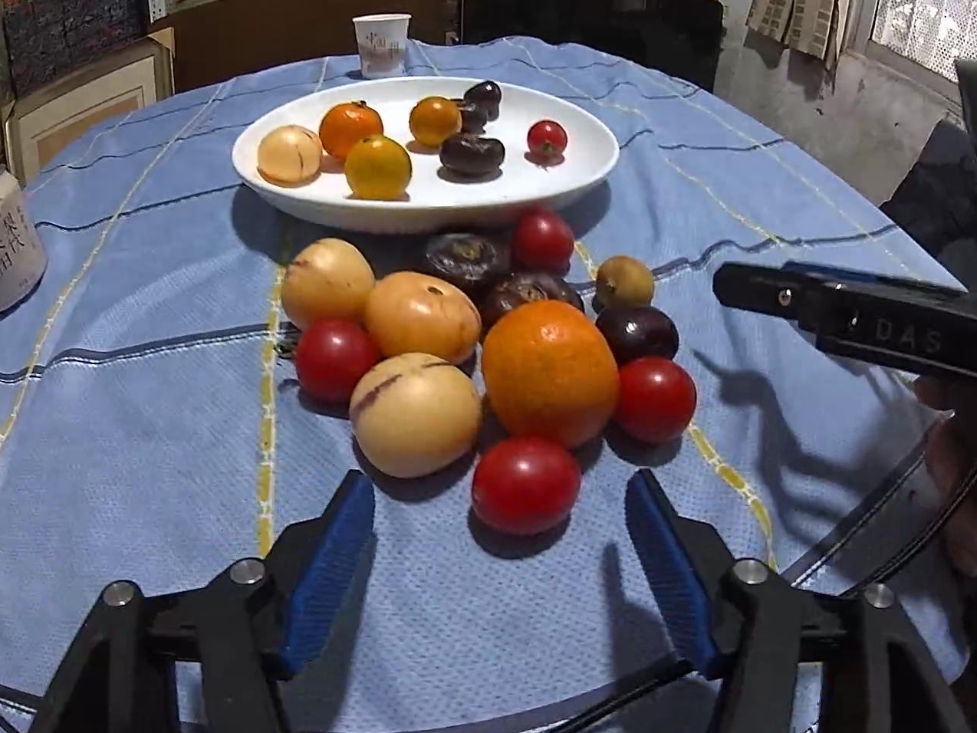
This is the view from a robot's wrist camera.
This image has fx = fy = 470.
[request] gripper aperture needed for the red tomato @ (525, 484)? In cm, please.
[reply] 3.0 centimeters wide.
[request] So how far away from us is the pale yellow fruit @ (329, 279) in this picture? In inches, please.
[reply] Roughly 6.5 inches from the viewpoint.
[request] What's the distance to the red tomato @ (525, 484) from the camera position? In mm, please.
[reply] It's roughly 125 millimeters from the lens.
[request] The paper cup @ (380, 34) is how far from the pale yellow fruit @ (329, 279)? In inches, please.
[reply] ~18.8 inches
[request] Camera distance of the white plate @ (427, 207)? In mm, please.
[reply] The white plate @ (427, 207) sits about 198 millimeters away.
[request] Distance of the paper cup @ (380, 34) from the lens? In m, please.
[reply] Close to 0.460 meters.
